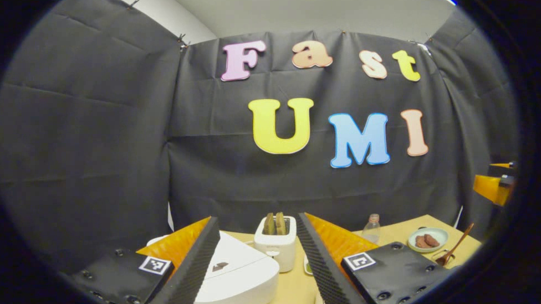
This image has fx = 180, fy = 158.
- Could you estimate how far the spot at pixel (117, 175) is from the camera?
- It's about 21.2in away.
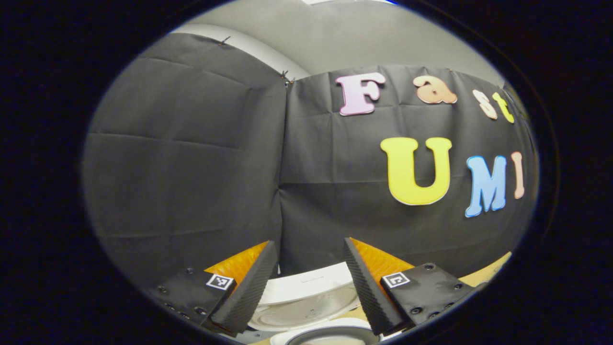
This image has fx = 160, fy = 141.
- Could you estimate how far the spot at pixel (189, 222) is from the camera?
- It's about 17.3in away.
